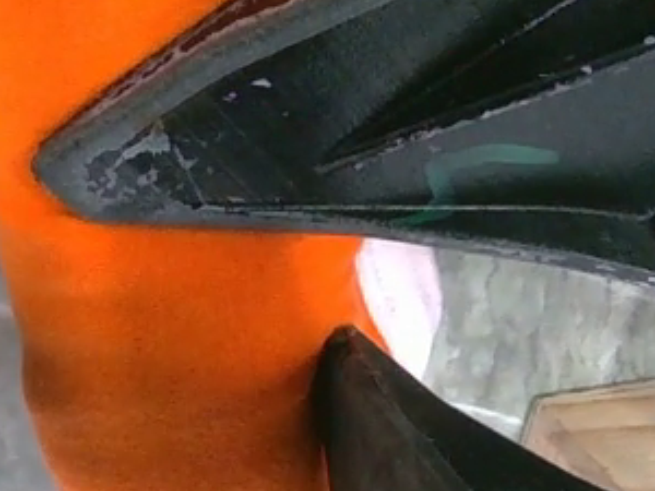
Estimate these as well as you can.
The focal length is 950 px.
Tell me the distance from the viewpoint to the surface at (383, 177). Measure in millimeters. 123 mm
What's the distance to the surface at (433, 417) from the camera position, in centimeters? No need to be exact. 10 cm
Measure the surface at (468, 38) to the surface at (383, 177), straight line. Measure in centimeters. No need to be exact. 2 cm
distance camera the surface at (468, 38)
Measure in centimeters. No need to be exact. 11 cm
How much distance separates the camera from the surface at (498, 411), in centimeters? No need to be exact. 23 cm
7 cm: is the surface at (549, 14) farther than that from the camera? yes
